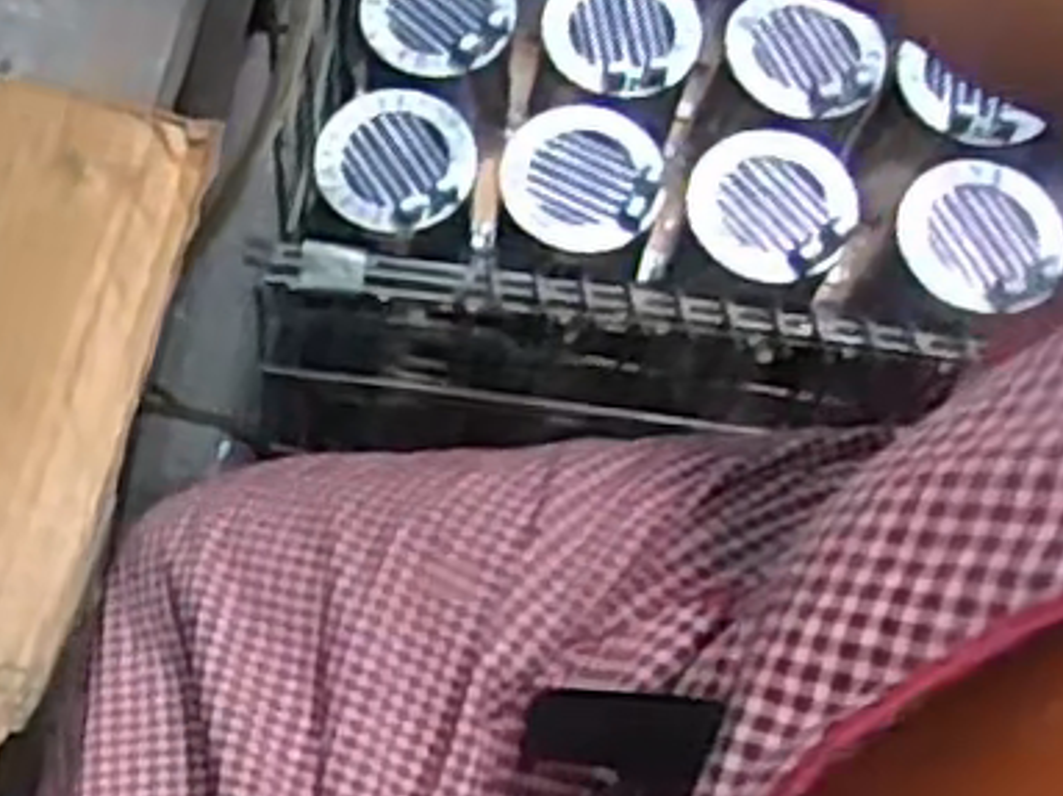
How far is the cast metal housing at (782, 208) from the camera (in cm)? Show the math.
Opposite edges: (683, 208), (859, 208)
Physical span ≈ 9.3 cm
Span in the image = 859 - 683 = 176 px
Focal length ≈ 1610 px
Depth = focal length · physical span / span in the image = 1610 · 9.3 / 176 = 85.1 cm
